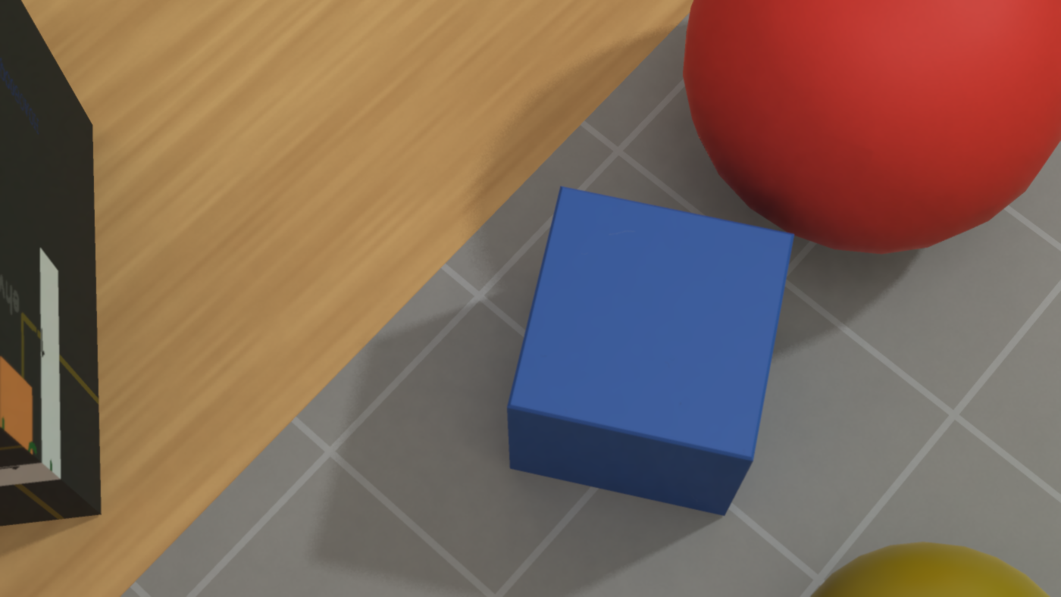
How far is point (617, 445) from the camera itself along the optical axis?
298 millimetres

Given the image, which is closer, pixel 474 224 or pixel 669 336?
pixel 669 336

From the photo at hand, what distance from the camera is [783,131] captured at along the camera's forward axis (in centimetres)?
30.0

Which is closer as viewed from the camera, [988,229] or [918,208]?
[918,208]

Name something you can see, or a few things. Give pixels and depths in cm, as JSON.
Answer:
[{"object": "block", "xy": [647, 351], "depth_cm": 29.5}]

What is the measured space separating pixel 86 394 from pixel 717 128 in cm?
14.2

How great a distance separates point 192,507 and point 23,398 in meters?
0.059

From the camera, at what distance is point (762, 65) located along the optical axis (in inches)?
11.78

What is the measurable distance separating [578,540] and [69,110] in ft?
0.473

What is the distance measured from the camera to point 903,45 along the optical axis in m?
0.289

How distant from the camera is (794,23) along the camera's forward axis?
0.295m

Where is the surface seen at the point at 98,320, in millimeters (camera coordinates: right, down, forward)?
(-95, 5, 347)

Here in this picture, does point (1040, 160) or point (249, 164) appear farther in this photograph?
point (249, 164)

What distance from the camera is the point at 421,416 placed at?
0.339m

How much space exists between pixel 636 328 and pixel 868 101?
6.0 cm

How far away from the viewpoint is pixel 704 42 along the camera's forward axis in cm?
31.3

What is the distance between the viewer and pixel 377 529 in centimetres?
33.0

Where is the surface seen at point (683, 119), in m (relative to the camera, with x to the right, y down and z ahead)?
(0.036, -0.041, 0.364)
